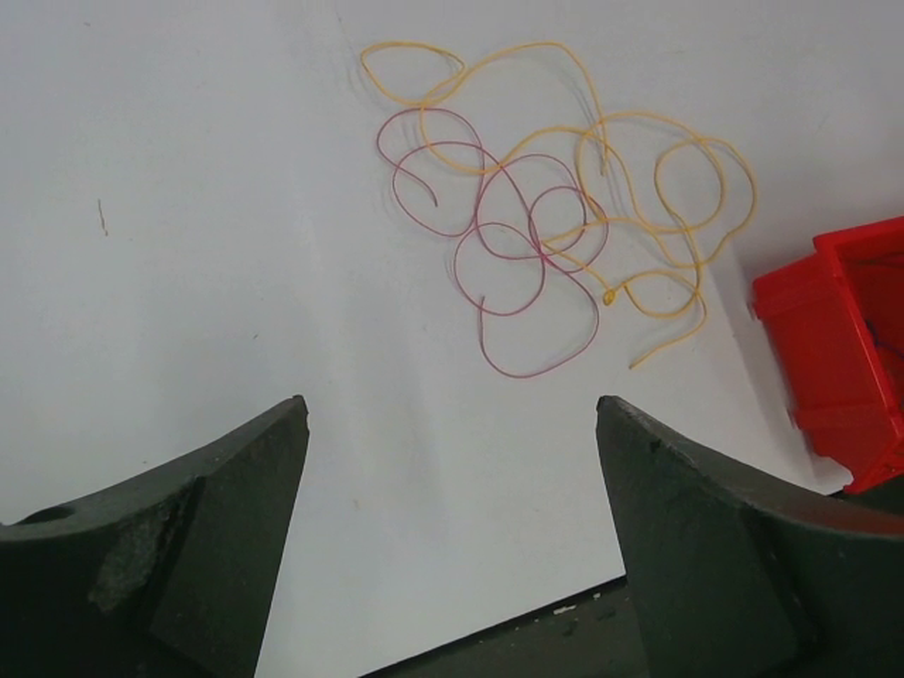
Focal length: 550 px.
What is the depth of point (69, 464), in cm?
31.4
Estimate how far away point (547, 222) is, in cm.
41.9
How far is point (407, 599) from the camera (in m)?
0.34
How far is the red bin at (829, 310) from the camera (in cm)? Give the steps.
Physical size ≈ 16.5 cm
Edges: (828, 233), (828, 455)
Size in pixels = 455 - 233 = 222 px
Depth = focal length · physical size / size in pixels = 550 · 16.5 / 222 = 40.9 cm
